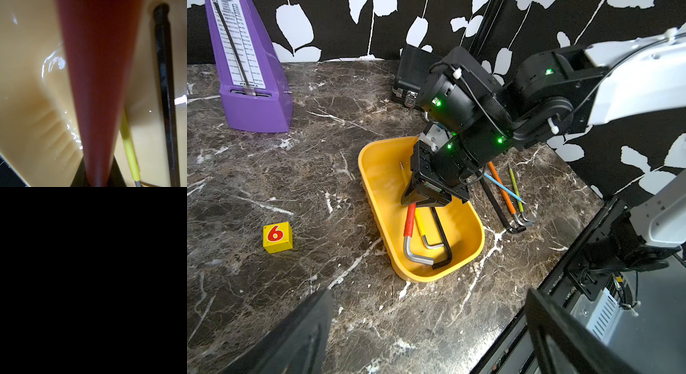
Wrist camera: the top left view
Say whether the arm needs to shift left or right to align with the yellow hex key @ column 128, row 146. right
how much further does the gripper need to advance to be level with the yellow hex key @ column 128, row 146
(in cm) ~1.4 centimeters
